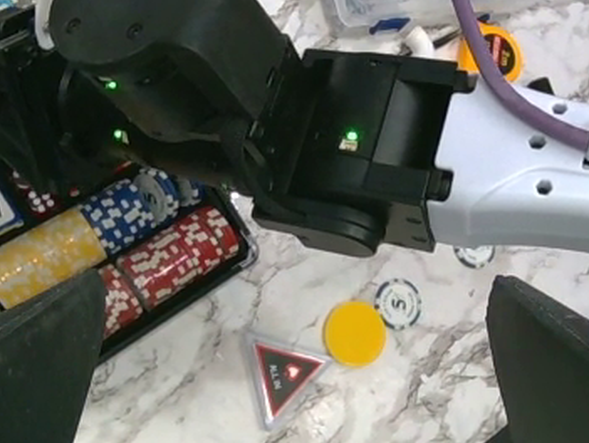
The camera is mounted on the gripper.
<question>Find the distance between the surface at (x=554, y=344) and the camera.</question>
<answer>approx. 0.103 metres</answer>
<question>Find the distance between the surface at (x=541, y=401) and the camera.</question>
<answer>approx. 0.110 metres</answer>
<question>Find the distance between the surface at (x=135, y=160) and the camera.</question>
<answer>approx. 0.328 metres</answer>
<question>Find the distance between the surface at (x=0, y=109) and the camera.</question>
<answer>approx. 0.365 metres</answer>
